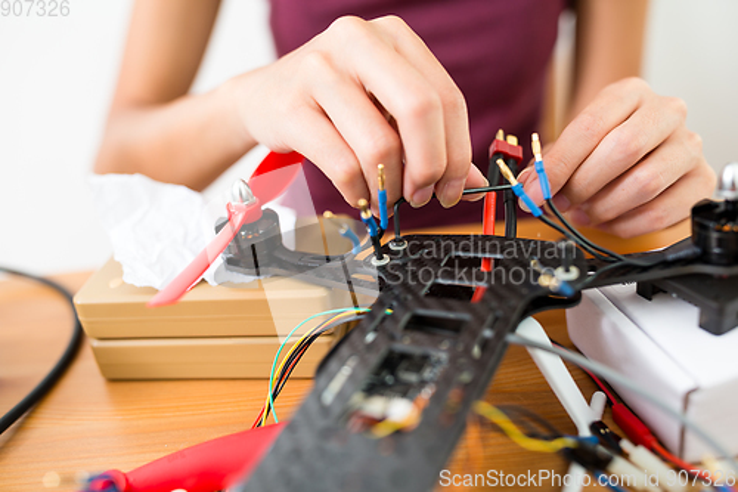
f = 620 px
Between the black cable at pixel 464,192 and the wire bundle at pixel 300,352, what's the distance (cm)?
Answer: Around 10.9 cm
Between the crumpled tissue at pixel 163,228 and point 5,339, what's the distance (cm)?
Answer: Around 11.5 cm
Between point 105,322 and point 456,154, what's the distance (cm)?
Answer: Around 18.8 cm
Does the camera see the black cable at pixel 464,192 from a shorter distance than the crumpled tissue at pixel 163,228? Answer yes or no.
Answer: Yes
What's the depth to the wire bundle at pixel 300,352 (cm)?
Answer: Around 27.8 cm
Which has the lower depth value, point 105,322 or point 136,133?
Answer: Point 105,322
